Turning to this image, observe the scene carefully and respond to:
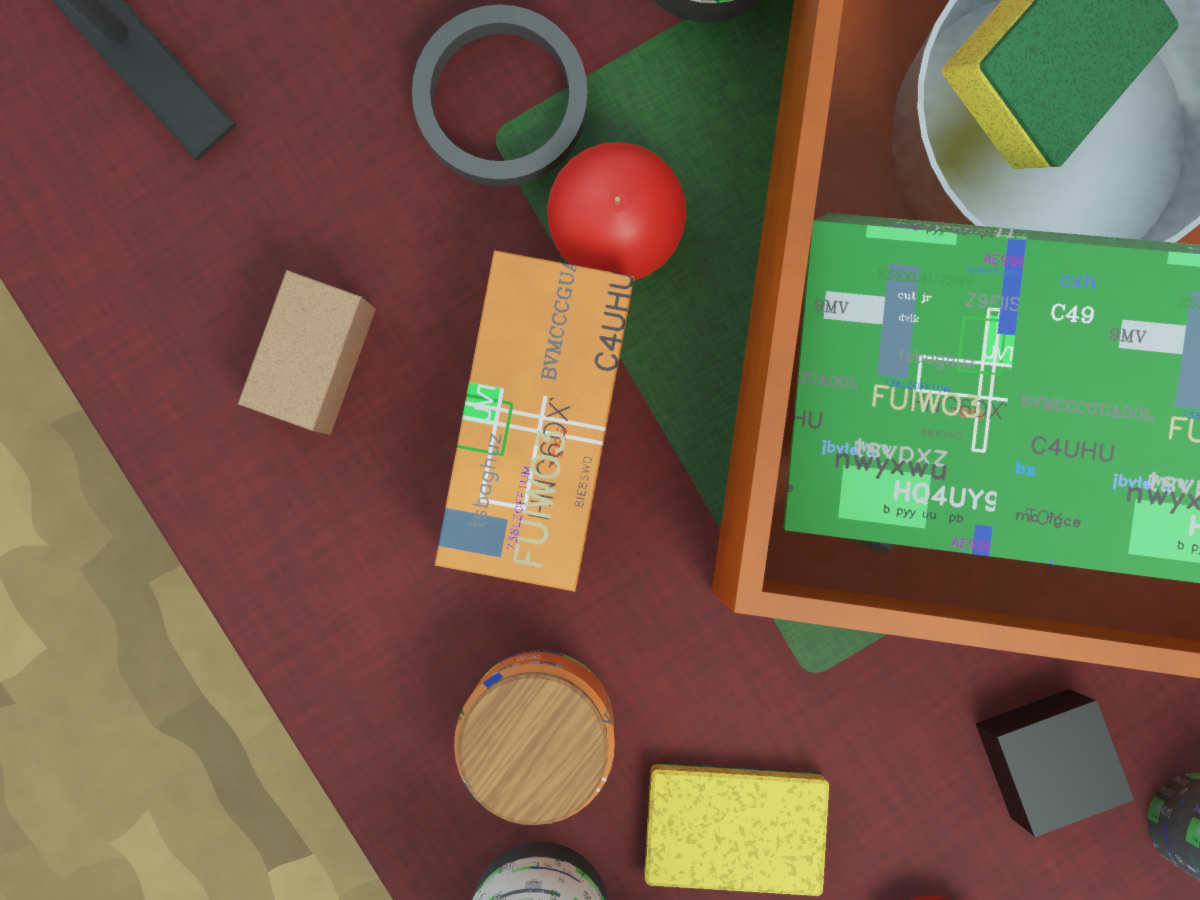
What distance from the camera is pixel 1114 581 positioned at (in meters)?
0.99

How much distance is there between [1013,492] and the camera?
834mm

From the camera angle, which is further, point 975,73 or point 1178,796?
point 1178,796

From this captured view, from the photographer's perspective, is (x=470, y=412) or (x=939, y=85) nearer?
(x=470, y=412)

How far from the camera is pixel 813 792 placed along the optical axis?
3.153 feet

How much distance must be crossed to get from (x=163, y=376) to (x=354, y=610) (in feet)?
0.55

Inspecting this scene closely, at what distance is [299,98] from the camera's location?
100.0 cm

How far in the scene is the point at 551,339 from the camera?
0.90 metres

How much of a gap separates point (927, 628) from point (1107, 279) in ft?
0.58

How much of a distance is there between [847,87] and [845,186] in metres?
0.06

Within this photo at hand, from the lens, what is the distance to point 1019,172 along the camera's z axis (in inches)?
39.04

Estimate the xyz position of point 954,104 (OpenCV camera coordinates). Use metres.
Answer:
(0.197, -0.192, 0.992)

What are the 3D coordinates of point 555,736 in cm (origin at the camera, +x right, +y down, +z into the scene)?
(-2.2, 14.2, 88.5)

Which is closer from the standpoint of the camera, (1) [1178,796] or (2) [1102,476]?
(2) [1102,476]

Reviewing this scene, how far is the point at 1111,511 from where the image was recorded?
82.5cm

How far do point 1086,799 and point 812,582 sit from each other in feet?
0.60

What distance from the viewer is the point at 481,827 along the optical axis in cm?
99.0
